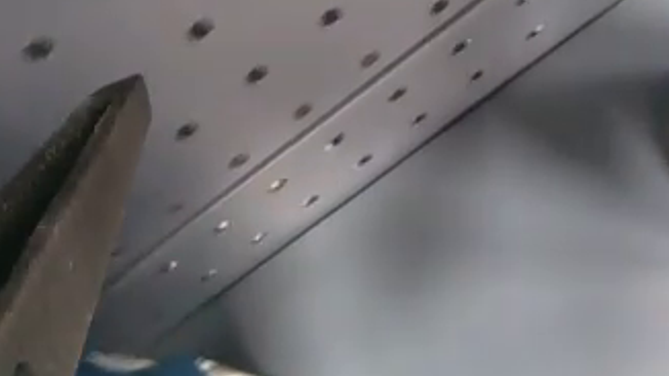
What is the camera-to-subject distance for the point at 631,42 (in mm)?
225

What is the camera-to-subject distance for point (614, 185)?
21.6 centimetres

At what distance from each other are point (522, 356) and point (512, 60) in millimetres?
99

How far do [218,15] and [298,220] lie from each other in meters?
0.11

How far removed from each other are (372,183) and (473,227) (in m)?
0.04

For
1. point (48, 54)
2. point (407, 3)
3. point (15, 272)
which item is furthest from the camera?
point (407, 3)

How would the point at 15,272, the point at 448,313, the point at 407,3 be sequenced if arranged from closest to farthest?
the point at 15,272
the point at 407,3
the point at 448,313

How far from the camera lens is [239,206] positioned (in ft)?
0.72

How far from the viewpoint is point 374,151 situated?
23.2cm

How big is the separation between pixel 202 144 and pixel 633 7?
0.511 feet

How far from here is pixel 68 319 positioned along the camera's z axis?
9.3 cm

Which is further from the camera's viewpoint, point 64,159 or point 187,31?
point 187,31

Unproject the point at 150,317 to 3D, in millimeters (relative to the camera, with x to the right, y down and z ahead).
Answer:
(-65, 46, 247)

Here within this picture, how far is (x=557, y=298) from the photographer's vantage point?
0.21 meters

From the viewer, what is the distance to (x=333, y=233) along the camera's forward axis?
252mm

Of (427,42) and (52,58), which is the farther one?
(427,42)

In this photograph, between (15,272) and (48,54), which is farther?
(48,54)

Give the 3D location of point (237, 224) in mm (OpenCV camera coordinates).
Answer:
(-32, 12, 229)

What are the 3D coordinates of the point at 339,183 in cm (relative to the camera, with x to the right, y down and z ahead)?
(0.3, -0.2, 24.0)

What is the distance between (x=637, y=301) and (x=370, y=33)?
0.378 feet

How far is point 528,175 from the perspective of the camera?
0.751 feet

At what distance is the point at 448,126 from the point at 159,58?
4.75 inches

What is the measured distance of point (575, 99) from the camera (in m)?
0.23
